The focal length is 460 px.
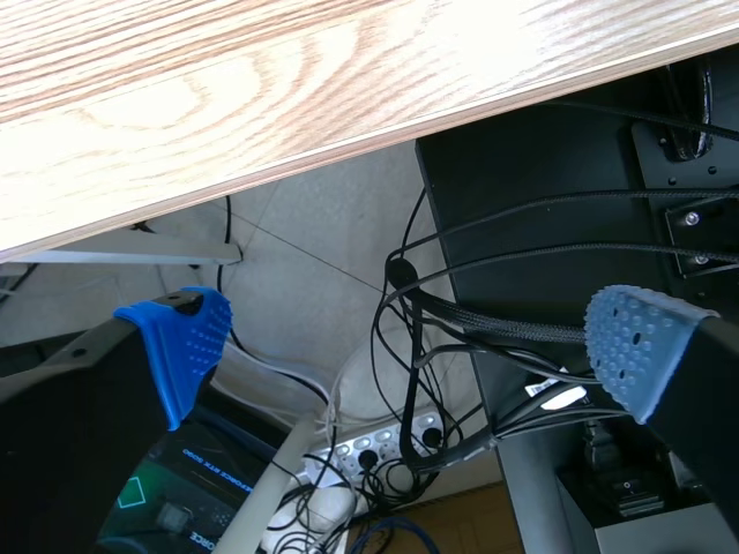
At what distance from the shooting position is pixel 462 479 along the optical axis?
0.900m

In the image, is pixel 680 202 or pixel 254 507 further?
pixel 254 507

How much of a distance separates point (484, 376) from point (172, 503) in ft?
2.063

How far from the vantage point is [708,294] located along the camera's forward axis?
0.347 metres

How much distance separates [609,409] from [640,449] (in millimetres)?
44

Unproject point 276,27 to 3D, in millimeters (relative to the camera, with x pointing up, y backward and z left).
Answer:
(78, -135, 29)

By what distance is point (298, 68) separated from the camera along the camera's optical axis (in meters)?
0.136

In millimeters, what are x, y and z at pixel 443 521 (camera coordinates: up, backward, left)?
(-434, -834, -132)

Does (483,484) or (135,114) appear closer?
(135,114)

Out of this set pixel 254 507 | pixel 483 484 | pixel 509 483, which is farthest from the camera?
pixel 483 484

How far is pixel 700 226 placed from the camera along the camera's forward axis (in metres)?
0.338

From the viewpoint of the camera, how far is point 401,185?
0.886 meters

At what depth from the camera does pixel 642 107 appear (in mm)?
345

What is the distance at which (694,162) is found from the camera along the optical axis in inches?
13.42

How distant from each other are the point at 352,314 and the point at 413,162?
0.322 m

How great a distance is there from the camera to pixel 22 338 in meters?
0.968

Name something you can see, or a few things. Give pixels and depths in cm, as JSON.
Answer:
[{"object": "power strip", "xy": [387, 444], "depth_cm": 88.1}]

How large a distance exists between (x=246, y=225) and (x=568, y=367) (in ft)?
2.356
